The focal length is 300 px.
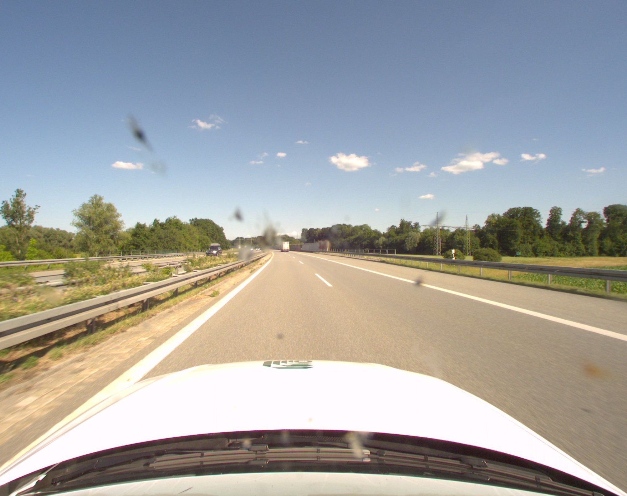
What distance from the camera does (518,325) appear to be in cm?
607

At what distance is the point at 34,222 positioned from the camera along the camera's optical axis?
6854 cm

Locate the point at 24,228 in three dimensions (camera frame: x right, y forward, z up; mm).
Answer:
(-68976, 65162, 4627)

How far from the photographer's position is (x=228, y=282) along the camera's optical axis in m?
14.1

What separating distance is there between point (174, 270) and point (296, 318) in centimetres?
491

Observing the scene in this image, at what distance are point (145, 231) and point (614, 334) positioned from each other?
3159 inches

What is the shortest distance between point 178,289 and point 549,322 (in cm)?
911

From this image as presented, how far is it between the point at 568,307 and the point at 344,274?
33.8 feet

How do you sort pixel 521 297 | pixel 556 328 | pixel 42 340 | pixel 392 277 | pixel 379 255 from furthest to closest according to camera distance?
pixel 379 255, pixel 392 277, pixel 521 297, pixel 556 328, pixel 42 340

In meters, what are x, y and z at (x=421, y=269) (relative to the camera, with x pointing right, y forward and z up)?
(6.77, 20.10, -1.33)

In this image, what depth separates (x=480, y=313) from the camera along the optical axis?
7.11 metres

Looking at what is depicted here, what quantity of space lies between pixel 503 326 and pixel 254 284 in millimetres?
8903

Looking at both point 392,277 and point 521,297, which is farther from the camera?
point 392,277

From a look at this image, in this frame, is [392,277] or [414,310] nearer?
[414,310]

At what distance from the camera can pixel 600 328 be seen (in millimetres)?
5889

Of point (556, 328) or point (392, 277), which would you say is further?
point (392, 277)

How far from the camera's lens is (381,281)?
44.3ft

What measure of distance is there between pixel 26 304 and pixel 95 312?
96 cm

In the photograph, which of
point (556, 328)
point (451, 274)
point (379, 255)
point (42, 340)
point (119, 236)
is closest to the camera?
point (42, 340)

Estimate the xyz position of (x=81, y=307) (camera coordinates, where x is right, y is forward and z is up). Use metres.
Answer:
(-3.40, 4.10, -0.86)

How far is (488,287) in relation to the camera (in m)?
11.3

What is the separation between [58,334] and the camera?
4447 mm

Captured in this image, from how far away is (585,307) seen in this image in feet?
25.6
